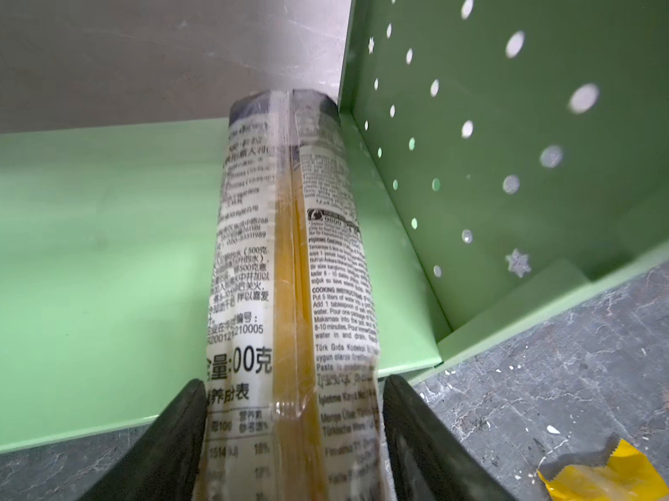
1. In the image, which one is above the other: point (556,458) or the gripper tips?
the gripper tips
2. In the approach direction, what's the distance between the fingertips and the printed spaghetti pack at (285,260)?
about 4.1 cm
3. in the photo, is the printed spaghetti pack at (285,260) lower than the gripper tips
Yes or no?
no
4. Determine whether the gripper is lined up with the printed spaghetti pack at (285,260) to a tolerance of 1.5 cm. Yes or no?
no
